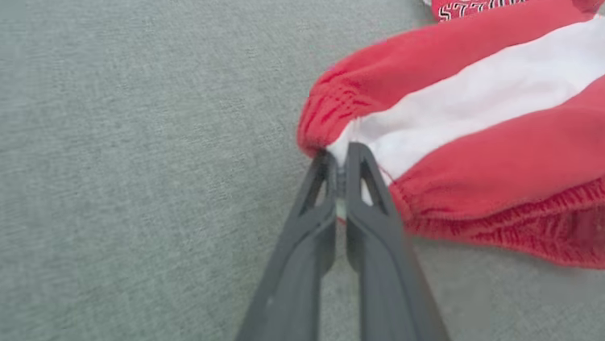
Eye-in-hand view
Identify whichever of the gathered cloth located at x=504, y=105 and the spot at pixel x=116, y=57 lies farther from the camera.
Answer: spot at pixel x=116, y=57
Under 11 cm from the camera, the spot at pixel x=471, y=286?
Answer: No.
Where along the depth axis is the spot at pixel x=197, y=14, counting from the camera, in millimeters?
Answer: 247
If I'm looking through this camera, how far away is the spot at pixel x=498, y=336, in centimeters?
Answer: 16.3
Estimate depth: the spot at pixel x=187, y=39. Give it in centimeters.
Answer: 22.8
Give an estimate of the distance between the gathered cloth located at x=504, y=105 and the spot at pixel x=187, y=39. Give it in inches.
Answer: 6.8
